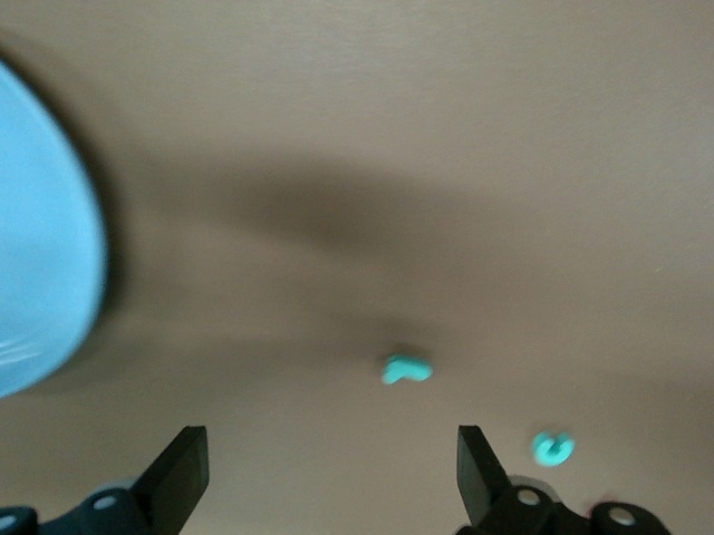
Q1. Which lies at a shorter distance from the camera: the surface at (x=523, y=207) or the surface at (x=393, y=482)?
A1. The surface at (x=523, y=207).

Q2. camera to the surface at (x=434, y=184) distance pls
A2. 22.4 centimeters.

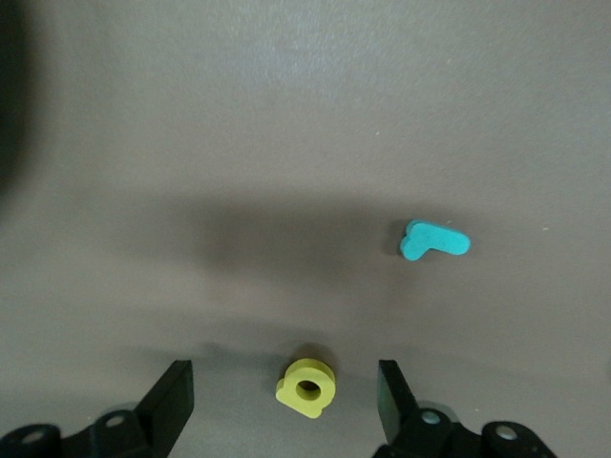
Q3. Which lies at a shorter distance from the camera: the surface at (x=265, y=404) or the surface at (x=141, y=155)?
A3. The surface at (x=141, y=155).

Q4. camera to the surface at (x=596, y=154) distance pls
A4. 14.4 centimeters.

